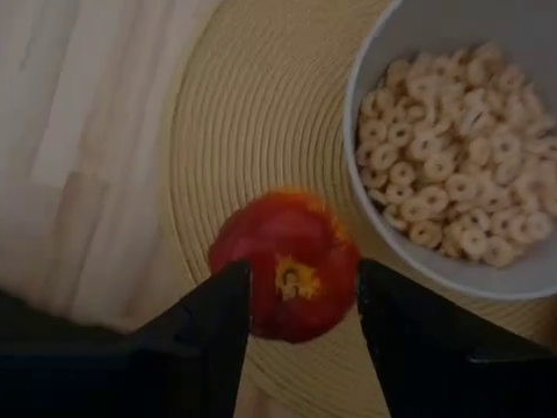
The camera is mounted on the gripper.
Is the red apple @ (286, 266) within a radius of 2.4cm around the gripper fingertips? No
